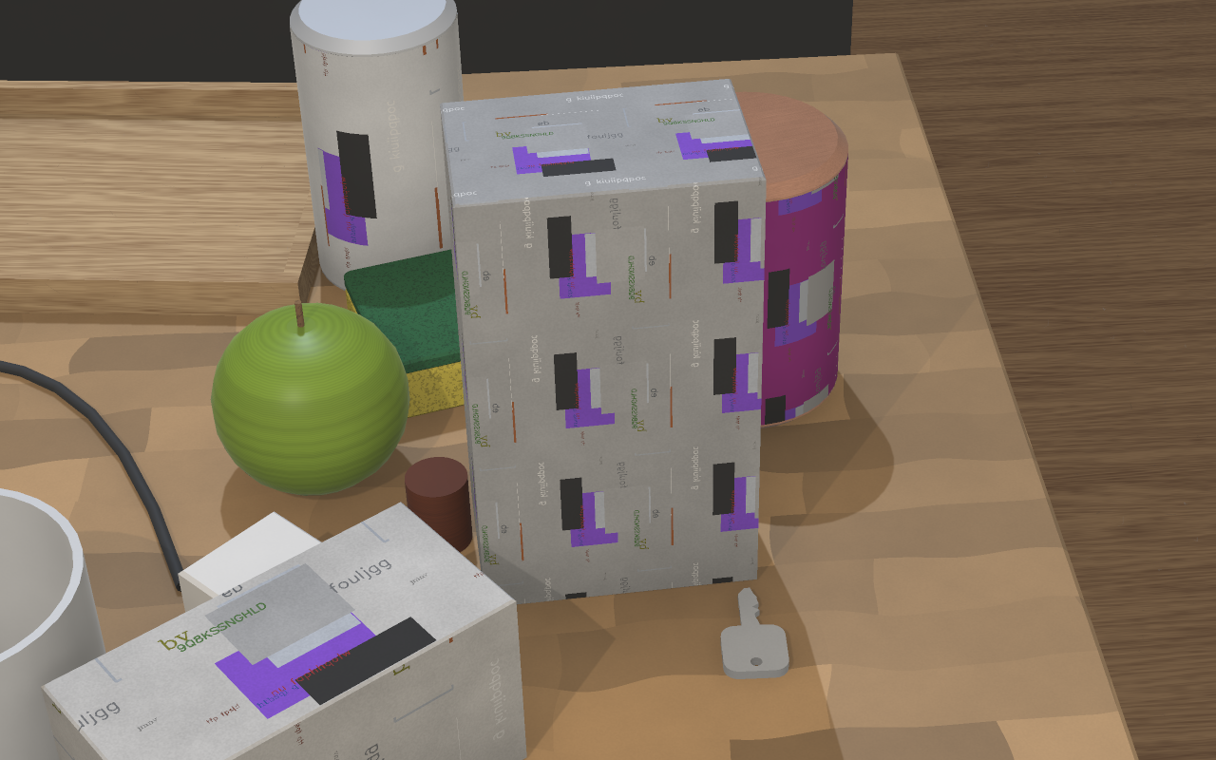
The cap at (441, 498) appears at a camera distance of 0.758 metres.
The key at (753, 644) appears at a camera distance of 0.730 metres.
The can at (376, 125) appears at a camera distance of 0.848 metres.
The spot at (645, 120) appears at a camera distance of 0.690 metres.
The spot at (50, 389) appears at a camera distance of 0.856 metres.
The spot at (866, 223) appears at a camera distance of 0.942 metres.
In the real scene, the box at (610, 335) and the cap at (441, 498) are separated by 0.106 metres, point to point.
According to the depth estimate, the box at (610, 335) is 0.689 metres from the camera.
